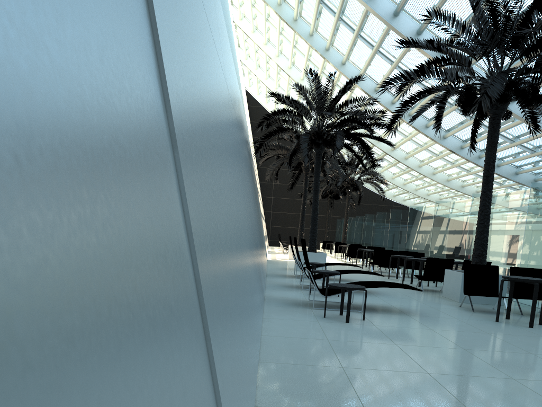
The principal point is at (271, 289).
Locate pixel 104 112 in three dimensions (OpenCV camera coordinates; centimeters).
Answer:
(-35, -37, 98)

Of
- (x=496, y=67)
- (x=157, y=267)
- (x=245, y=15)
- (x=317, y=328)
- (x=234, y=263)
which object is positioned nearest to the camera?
(x=157, y=267)

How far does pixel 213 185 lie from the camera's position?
2.73 metres

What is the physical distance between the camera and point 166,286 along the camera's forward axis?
1.30 m

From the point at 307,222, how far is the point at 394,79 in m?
30.5

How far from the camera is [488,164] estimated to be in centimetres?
1017

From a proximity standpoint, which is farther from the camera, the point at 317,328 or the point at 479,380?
the point at 317,328

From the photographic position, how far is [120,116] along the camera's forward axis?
1094 mm

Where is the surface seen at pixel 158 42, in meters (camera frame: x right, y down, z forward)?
(-0.40, -0.89, 1.66)

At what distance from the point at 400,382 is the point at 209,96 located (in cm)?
282

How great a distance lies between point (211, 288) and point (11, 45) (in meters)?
1.43

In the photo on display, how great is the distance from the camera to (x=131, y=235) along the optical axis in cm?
104

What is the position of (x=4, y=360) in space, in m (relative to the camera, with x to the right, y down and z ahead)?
(-0.29, 0.08, 0.51)

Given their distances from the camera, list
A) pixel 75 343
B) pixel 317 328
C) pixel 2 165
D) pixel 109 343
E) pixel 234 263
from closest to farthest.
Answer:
pixel 2 165 < pixel 75 343 < pixel 109 343 < pixel 234 263 < pixel 317 328

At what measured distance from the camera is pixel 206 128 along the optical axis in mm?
2828

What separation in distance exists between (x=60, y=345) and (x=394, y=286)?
744 cm

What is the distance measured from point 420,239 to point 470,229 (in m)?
5.53

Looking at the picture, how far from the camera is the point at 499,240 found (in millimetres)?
11898

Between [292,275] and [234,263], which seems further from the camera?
[292,275]

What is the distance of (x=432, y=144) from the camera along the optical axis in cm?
2294

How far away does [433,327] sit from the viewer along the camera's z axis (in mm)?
6852

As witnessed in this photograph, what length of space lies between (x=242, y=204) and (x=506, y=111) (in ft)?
24.7

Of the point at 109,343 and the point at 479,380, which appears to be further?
the point at 479,380
